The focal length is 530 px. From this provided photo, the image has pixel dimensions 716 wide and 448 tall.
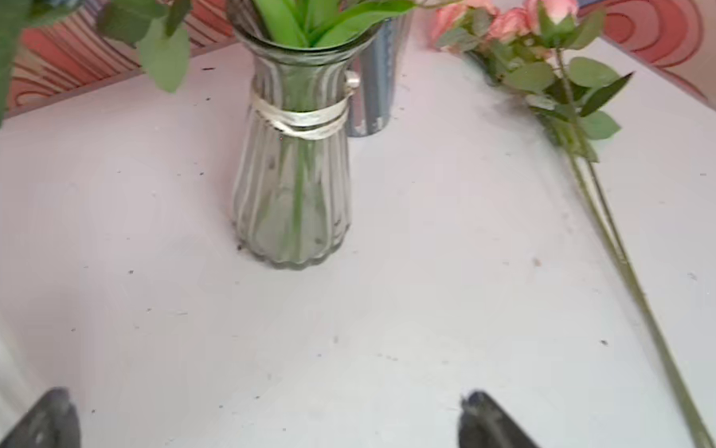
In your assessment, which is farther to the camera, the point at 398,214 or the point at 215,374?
the point at 398,214

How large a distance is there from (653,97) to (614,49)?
0.287 ft

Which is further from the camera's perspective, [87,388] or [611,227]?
[611,227]

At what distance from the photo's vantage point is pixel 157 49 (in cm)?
30.9

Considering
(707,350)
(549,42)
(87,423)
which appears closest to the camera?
(87,423)

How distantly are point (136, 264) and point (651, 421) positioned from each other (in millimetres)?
386

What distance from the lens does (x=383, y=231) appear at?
1.604 ft

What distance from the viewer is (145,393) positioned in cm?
38.0

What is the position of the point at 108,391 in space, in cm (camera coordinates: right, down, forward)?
(-17.7, 10.8, 37.6)

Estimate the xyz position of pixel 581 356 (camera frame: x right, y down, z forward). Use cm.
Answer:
(15.6, 8.4, 45.4)

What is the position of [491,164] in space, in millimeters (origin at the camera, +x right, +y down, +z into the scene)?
(124, -59, 553)

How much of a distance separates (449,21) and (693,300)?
33.6 centimetres

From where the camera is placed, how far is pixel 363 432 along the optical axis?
0.395 m

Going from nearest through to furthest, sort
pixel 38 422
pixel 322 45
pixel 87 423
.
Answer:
pixel 38 422 < pixel 322 45 < pixel 87 423

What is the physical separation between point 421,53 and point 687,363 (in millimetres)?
368

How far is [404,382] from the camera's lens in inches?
16.51

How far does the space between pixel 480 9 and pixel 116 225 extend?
451 millimetres

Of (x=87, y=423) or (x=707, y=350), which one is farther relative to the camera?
(x=707, y=350)

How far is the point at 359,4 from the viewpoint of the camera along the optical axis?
280 mm

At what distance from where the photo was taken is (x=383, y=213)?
49.9 centimetres

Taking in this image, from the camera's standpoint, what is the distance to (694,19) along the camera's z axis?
0.709m

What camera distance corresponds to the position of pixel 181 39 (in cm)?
31.9

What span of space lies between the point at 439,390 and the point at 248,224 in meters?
0.176
